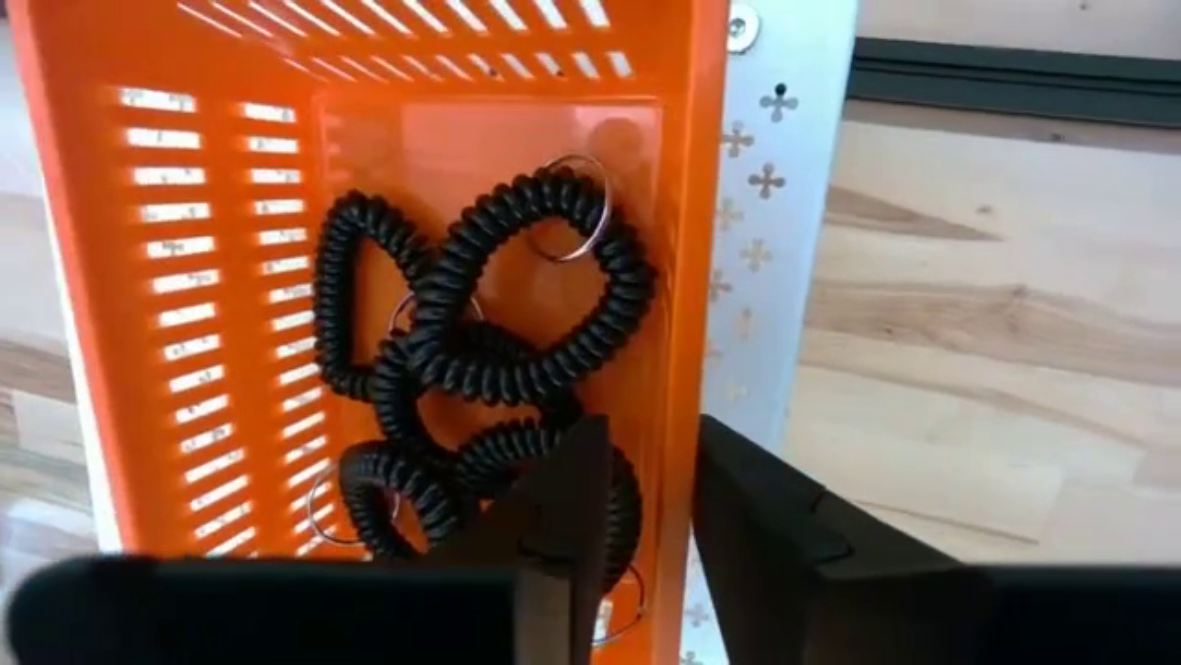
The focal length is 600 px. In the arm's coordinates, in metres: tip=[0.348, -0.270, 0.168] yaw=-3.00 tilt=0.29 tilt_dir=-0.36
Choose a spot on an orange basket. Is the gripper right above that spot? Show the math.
Orange basket: at (227, 109)
Where the gripper would land: (674, 375)
Error right in the image ≈ -0.107 m
Error up in the image ≈ 0.063 m
Image right, in the arm's axes = (cos(yaw), sin(yaw)) = (cos(-3.00), sin(-3.00)) = (-0.990, -0.141)
Image up, in the arm's axes = (-sin(yaw), cos(yaw)) = (0.141, -0.990)
Move = error right · image right + error up · image up = -0.107 · (-0.990, -0.141) + 0.063 · (0.141, -0.990) = (0.115, -0.047) m
New position = tip + move = (0.348, -0.270) + (0.115, -0.047) = (0.463, -0.317) m
Distance to move = √(0.115² + (-0.047)²) = 0.124 m
Lined up (within 0.02 m)? 0.124 ≥ 0.02, so no
